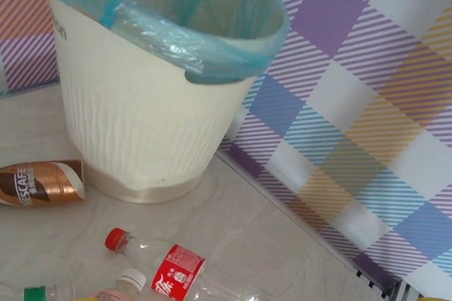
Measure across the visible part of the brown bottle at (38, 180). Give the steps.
Real size ≈ 5.6 cm
Edge pixels: (38, 162), (40, 206)
Apparent size = √((40 − 38)² + (206 − 162)²) = 44 px
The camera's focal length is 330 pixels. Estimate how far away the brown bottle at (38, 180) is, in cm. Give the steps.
Distance = focal length × real size ÷ apparent size = 330 × 5.6 ÷ 44 = 42.0 cm
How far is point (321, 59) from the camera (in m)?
0.52
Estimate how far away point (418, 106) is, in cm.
47.1
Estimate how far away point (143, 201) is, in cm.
50.1
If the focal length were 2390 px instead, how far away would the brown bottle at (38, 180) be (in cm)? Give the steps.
Distance = focal length × real size ÷ apparent size = 2390 × 5.6 ÷ 44 = 304.2 cm
